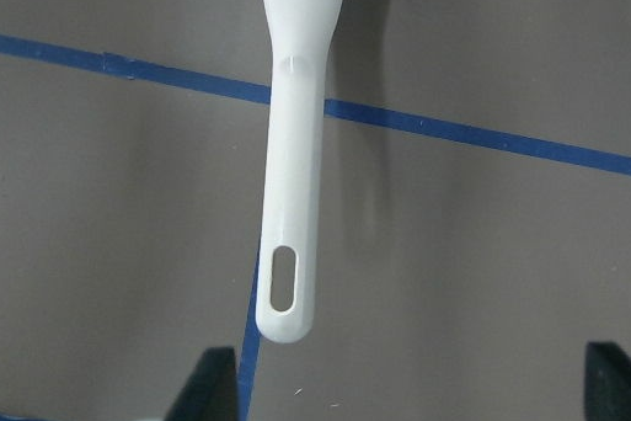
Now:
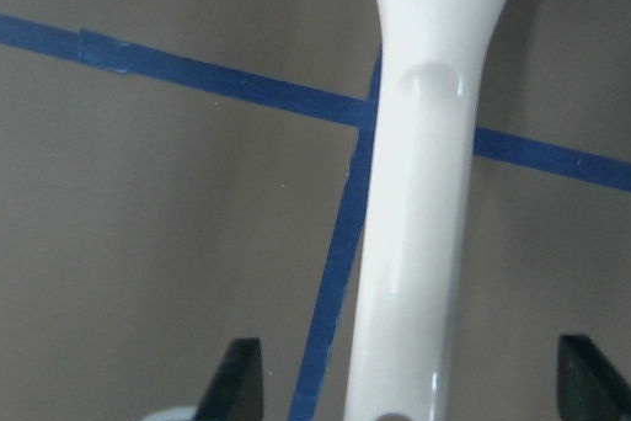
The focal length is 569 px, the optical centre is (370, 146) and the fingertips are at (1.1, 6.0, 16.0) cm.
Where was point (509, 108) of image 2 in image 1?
[374, 91]
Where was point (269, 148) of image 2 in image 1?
[224, 125]
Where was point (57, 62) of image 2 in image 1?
[90, 74]
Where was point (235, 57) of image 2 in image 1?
[200, 64]
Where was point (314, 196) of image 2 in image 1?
[253, 156]
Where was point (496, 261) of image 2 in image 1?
[378, 193]
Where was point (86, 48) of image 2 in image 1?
[108, 64]
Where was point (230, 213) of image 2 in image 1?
[201, 172]
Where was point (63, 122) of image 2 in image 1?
[94, 114]
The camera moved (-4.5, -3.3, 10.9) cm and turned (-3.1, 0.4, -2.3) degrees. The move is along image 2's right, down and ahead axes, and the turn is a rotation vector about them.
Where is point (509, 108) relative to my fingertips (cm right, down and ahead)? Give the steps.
Match in image 1: (374, 91)
Lens distortion: small
Without the rotation = (374, 91) rotated by (3.1, -0.4, 2.3) degrees = (373, 60)
Shift in x = 373 - 509 = -136 px
Pixels from centre = 373 - 370 = 3 px
Depth = (focal length * move right - pixels from centre * move ahead) / shift = (569 * (-4.5) - 3 * 10.9) / (-136) = (-2560.5 - 32.7) / (-136) = -2593.2 / (-136) = 19.1 cm
Right of the camera = (x - centre x) * depth / focal length = (509 - 370) * 19.1 / 569 = 4.7 cm
Down from the camera = (y - centre y) * depth / focal length = (108 - 146) * 19.1 / 569 = -1.3 cm
Offset = (right, down, depth) - fingertips = (4.7, -1.3, 19.1) - (1.1, 6.0, 16.0) = (3.6, -7.3, 3.1) cm
Between the fingers? no
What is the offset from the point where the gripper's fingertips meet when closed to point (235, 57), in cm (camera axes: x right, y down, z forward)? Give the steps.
Match in image 1: (200, 64)
Lens distortion: small
Without the rotation = (200, 64) rotated by (3.1, -0.4, 2.3) degrees = (198, 25)
Shift in x = 198 - 235 = -37 px
Pixels from centre = 198 - 370 = -172 px
Depth = (focal length * move right - pixels from centre * move ahead) / shift = (569 * (-4.5) - (-172) * 10.9) / (-37) = (-2560.5 - (-1874.8)) / (-37) = -685.7 / (-37) = 18.5 cm
Right of the camera = (x - centre x) * depth / focal length = (235 - 370) * 18.5 / 569 = -4.4 cm
Down from the camera = (y - centre y) * depth / focal length = (57 - 146) * 18.5 / 569 = -2.9 cm
Offset = (right, down, depth) - fingertips = (-4.4, -2.9, 18.5) - (1.1, 6.0, 16.0) = (-5.5, -8.9, 2.5) cm
Between the fingers? no
